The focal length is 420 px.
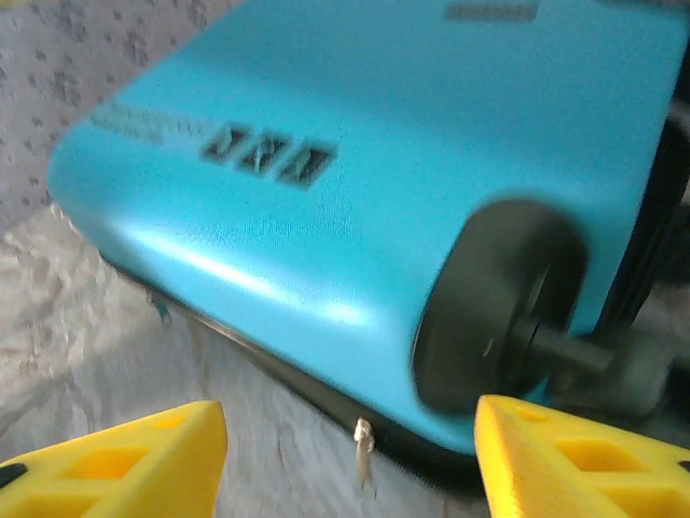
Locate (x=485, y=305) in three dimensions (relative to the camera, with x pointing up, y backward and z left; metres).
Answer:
(-0.016, -0.143, -0.047)

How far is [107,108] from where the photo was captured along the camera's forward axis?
0.917ft

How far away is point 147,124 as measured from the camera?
0.256 m

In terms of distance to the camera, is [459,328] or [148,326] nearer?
[459,328]

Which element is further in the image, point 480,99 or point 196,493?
point 480,99

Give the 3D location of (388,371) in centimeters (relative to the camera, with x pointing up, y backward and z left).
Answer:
(-4.5, -16.9, -1.7)

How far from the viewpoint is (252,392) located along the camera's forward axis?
369 millimetres

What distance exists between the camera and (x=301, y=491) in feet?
1.035

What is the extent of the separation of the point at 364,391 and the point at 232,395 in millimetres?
211

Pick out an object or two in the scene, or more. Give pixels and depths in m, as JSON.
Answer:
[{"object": "wheel", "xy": [496, 302], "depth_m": 0.143}]

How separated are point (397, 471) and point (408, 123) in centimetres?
24.9

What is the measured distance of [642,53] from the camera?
202 millimetres

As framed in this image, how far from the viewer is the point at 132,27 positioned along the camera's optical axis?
60.4 centimetres

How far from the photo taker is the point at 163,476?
6.5cm

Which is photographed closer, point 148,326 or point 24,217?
point 148,326

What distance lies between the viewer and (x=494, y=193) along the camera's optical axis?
0.164 meters

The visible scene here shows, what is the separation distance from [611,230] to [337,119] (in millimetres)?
134

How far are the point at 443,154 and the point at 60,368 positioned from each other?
43.5cm
